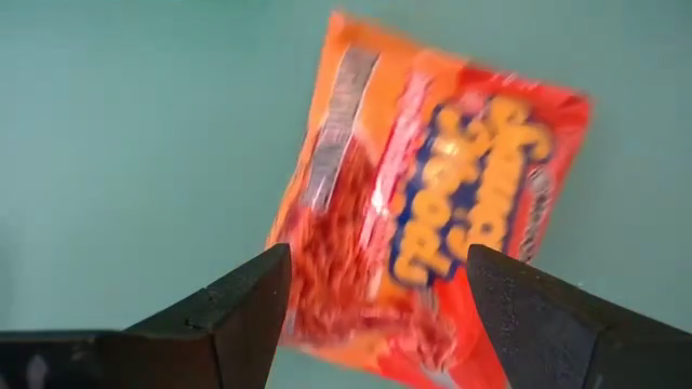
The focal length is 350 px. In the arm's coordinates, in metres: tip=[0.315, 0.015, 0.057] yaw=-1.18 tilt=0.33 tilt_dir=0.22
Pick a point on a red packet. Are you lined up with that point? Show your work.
Red packet: at (433, 205)
Where the gripper would land: (362, 233)
Gap right in the picture: about 0.026 m
Gap up in the picture: about 0.014 m
Picture right, in the arm's axes = (cos(yaw), sin(yaw)) = (cos(-1.18), sin(-1.18)) = (0.381, -0.925)
Picture up, in the arm's axes = (-sin(yaw), cos(yaw)) = (0.925, 0.381)
Move = gap right * picture right + gap up * picture up = 0.026 * (0.381, -0.925) + 0.014 * (0.925, 0.381) = (0.023, -0.019) m
New position = tip + move = (0.315, 0.015) + (0.023, -0.019) = (0.338, -0.004) m
Length of the move = sqrt(0.023^2 + (-0.019)^2) = 0.030 m
Lined up (within 0.02 m)? 0.030 >= 0.02, so no
